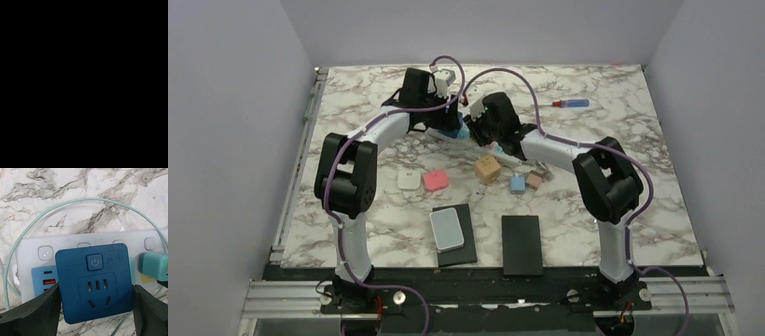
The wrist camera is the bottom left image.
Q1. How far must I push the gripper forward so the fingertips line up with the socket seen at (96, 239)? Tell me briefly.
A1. It's 6.3 cm.

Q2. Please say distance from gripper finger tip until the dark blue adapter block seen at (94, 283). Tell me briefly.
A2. 2.3 cm, roughly.

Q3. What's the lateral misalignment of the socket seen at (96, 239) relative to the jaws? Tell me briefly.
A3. Close to 0.4 cm to the left.

